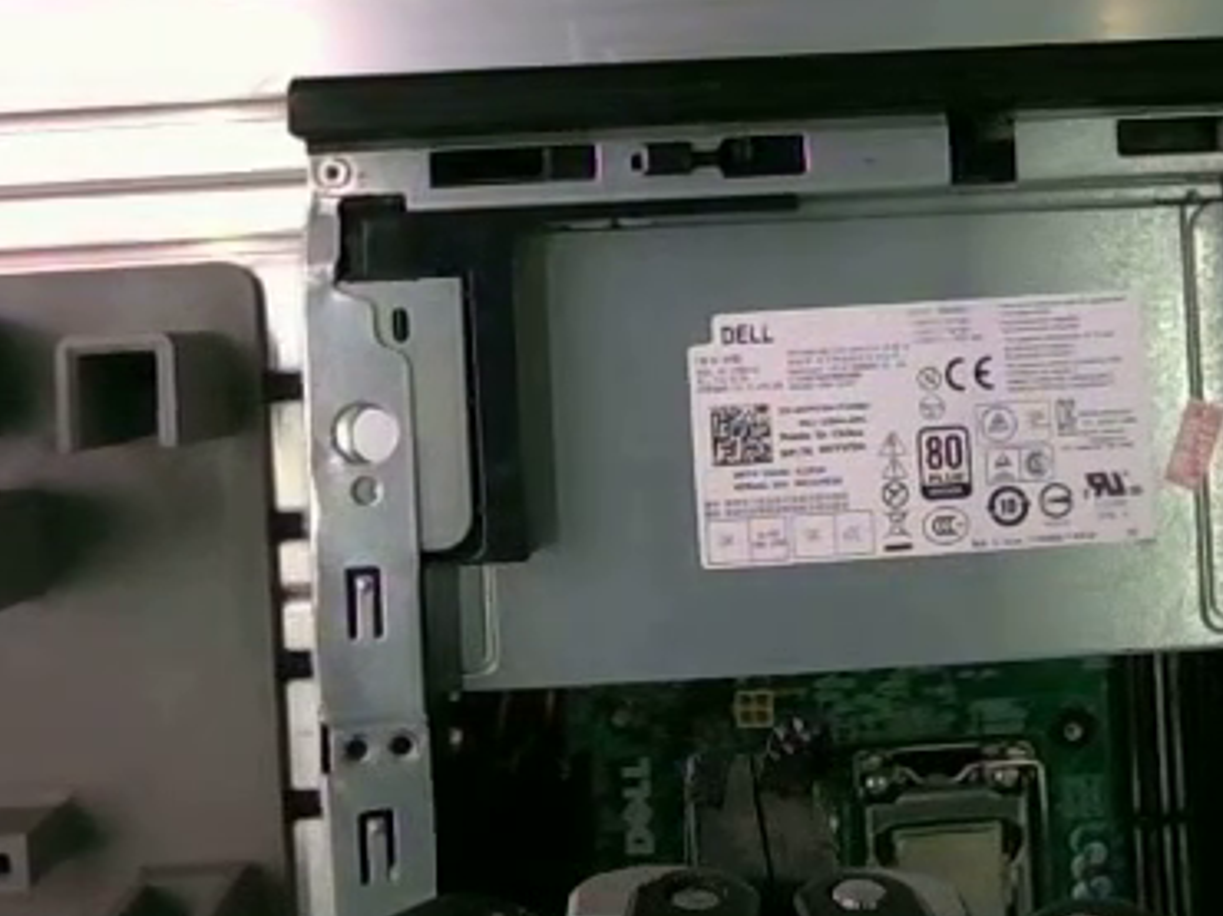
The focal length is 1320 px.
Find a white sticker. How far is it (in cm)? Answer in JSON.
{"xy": [943, 428], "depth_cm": 22.0}
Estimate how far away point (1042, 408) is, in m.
0.22
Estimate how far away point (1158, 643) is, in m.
0.22
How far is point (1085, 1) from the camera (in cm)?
38.4
